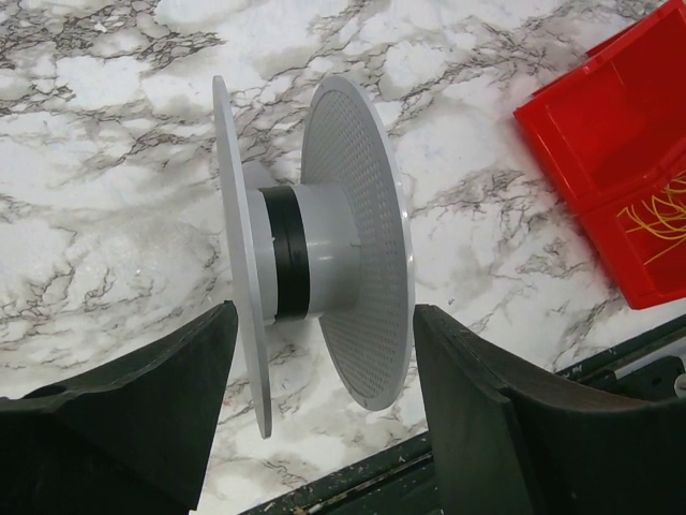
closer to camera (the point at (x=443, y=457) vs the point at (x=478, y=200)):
point at (x=443, y=457)
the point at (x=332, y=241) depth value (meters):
0.22
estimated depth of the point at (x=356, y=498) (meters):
0.37
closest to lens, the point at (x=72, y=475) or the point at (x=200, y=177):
point at (x=72, y=475)
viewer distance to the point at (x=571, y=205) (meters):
0.41
